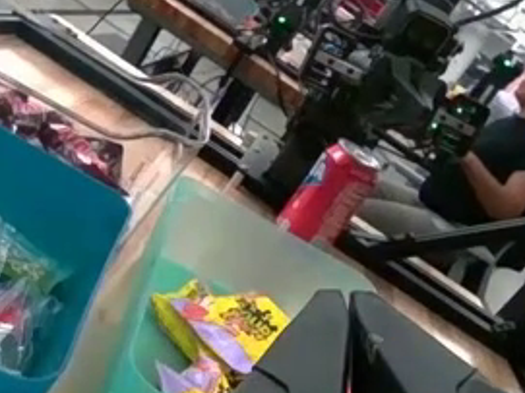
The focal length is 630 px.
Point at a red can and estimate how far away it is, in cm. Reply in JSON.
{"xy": [330, 192], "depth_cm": 64.9}
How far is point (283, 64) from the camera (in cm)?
188.2
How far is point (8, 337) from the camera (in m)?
0.298
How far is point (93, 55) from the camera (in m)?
0.787
